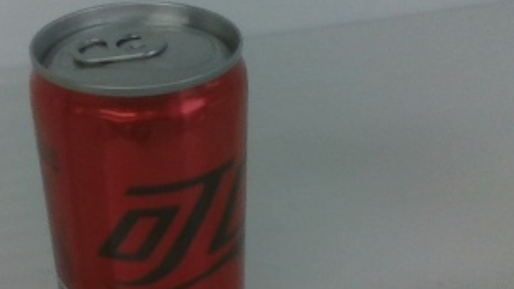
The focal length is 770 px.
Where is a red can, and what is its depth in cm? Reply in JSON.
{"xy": [143, 233], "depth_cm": 18.9}
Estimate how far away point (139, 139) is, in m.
0.174
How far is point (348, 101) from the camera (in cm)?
49.8
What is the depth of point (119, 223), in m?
0.188
